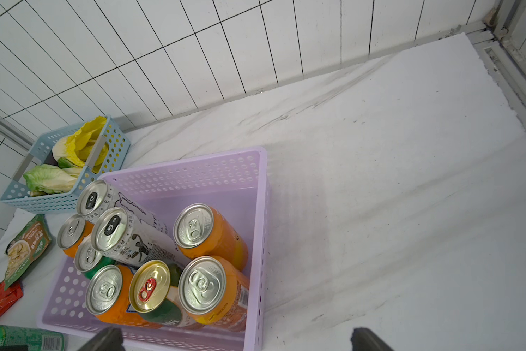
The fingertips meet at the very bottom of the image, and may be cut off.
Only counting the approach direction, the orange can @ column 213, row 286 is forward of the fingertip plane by 11.5 centimetres.
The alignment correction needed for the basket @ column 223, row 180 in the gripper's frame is 2.6 centimetres left and 6.3 centimetres down.
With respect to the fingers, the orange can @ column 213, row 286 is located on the left.
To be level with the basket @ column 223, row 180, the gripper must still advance 32.8 centimetres.
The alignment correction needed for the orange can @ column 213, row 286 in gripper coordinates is 2.4 centimetres left and 8.6 centimetres down.
